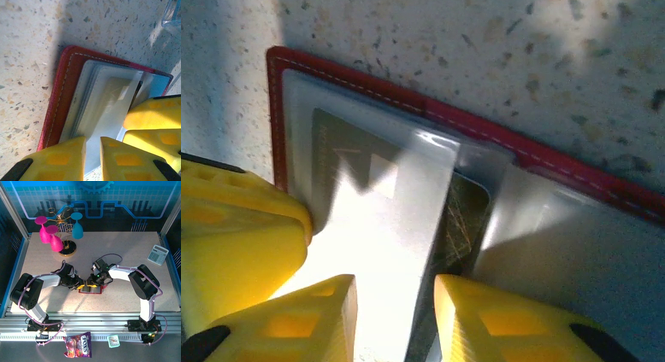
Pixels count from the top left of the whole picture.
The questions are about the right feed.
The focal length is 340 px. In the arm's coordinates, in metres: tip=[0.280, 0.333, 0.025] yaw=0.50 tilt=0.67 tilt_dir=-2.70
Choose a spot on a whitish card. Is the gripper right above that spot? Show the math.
Whitish card: at (374, 214)
Going straight down, the gripper lands at: (409, 279)
Error right in the image ≈ -0.012 m
Error up in the image ≈ 0.017 m
Image right, in the arm's axes = (cos(yaw), sin(yaw)) = (cos(0.50), sin(0.50)) = (0.878, 0.479)
Image up, in the arm's axes = (-sin(yaw), cos(yaw)) = (-0.479, 0.878)
Move = error right · image right + error up · image up = -0.012 · (0.878, 0.479) + 0.017 · (-0.479, 0.878) = (-0.019, 0.009) m
New position = tip + move = (0.280, 0.333) + (-0.019, 0.009) = (0.261, 0.342) m
Length of the move = √((-0.019)² + 0.009²) = 0.021 m
Lined up (within 0.02 m)? 0.021 ≥ 0.02, so no
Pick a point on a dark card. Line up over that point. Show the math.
Dark card: at (459, 219)
Going straight down, the gripper lands at: (409, 279)
Error right in the image ≈ 0.014 m
Error up in the image ≈ 0.025 m
Image right, in the arm's axes = (cos(yaw), sin(yaw)) = (cos(0.50), sin(0.50)) = (0.878, 0.479)
Image up, in the arm's axes = (-sin(yaw), cos(yaw)) = (-0.479, 0.878)
Move = error right · image right + error up · image up = 0.014 · (0.878, 0.479) + 0.025 · (-0.479, 0.878) = (0.000, 0.029) m
New position = tip + move = (0.280, 0.333) + (0.000, 0.029) = (0.280, 0.362) m
Length of the move = √(0.000² + 0.029²) = 0.029 m
Already lined up (within 0.02 m)? 0.029 ≥ 0.02, so no
